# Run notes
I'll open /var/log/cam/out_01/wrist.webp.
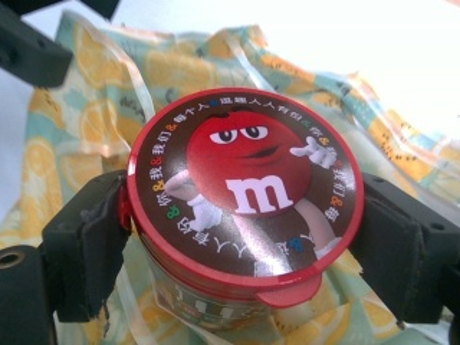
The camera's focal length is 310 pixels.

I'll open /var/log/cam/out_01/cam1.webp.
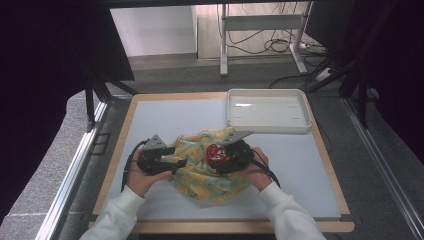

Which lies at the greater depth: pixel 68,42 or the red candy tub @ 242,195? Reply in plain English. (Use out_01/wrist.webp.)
Depth comparison of pixel 68,42 and the red candy tub @ 242,195: the farther is pixel 68,42.
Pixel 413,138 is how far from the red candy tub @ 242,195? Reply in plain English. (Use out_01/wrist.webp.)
A straight line from the red candy tub @ 242,195 to pixel 413,138 would be 6.9 in long.
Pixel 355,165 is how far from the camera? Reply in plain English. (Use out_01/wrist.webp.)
The range from the camera to pixel 355,165 is 3.4 in.
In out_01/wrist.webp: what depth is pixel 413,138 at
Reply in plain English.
The picture puts pixel 413,138 at a depth of 8.2 in.
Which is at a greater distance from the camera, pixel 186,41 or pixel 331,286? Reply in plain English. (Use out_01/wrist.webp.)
Looking at pixel 186,41 and pixel 331,286, the one further back is pixel 186,41.
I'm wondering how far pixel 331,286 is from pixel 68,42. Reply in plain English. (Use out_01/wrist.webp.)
The direct distance between pixel 68,42 and pixel 331,286 works out to 7.8 in.
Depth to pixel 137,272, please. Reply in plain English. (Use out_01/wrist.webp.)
The camera sees pixel 137,272 at a depth of 6.3 in.
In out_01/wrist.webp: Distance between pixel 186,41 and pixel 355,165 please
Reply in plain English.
Measured in 3D, the distance from pixel 186,41 to pixel 355,165 is 7.9 in.
